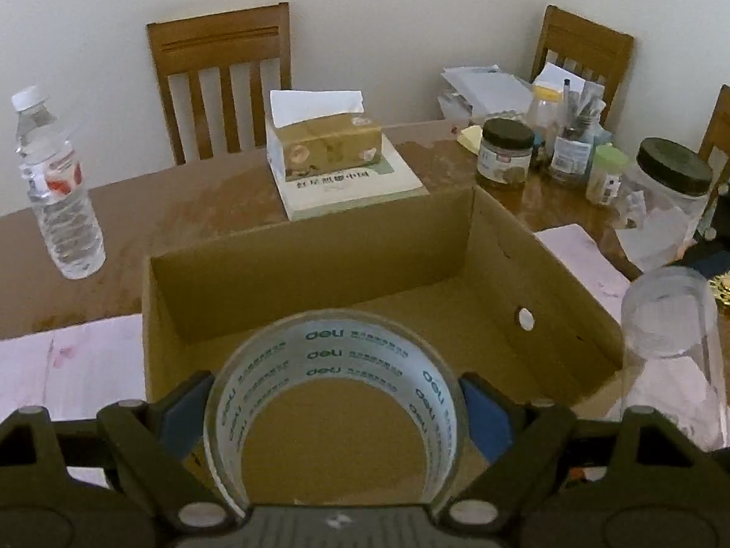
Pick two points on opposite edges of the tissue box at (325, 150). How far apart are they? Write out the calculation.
True size ~ 7.2 cm
Edges: (320, 117), (329, 172)
Size in pixels = sqrt((329 - 320)**2 + (172 - 117)**2) = 56 px
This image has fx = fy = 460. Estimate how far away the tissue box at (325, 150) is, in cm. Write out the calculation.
Depth = focal length * true size / size in pixels = 460 * 7.2 / 56 = 59.1 cm
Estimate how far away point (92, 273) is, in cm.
47.9
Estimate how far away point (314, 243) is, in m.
0.373
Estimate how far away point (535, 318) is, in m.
0.350
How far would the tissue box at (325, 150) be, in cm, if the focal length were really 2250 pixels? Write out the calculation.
Depth = focal length * true size / size in pixels = 2250 * 7.2 / 56 = 289.3 cm
